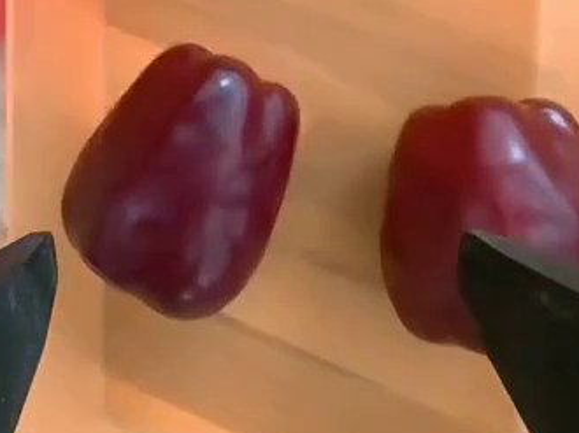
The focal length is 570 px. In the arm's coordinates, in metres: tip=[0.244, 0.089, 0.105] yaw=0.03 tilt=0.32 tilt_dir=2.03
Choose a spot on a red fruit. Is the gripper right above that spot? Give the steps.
Red fruit: at (179, 174)
Where the gripper would land: (281, 204)
Offset right in the picture ≈ -0.029 m
Offset up in the picture ≈ 0.011 m
Picture right, in the arm's axes = (cos(yaw), sin(yaw)) = (cos(0.03), sin(0.03)) = (1.000, 0.030)
Picture up, in the arm's axes = (-sin(yaw), cos(yaw)) = (-0.030, 1.000)
Move = offset right · picture right + offset up · picture up = -0.029 · (1.000, 0.030) + 0.011 · (-0.030, 1.000) = (-0.029, 0.010) m
Goal = tip + move = (0.244, 0.089) + (-0.029, 0.010) = (0.215, 0.099) m
Distance to move = √((-0.029)² + 0.010²) = 0.031 m
Lined up (within 0.02 m)? 0.031 ≥ 0.02, so no
